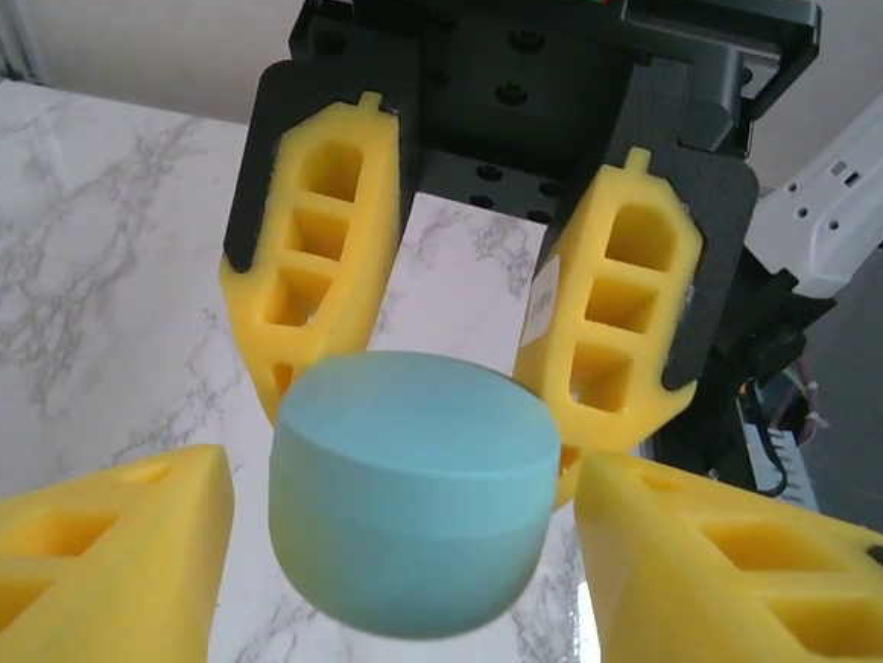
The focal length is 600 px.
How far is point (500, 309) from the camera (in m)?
0.530
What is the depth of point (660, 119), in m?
0.096
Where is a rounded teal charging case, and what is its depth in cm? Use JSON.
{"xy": [414, 461], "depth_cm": 7.2}
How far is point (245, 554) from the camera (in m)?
0.369
